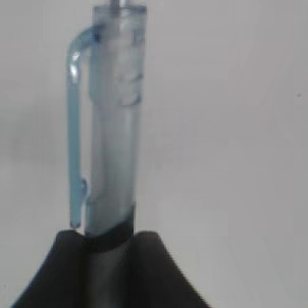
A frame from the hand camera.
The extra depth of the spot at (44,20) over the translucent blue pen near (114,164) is 8.0 cm.
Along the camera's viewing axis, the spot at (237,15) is 20.2 cm out.
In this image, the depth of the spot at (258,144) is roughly 22.5 cm.
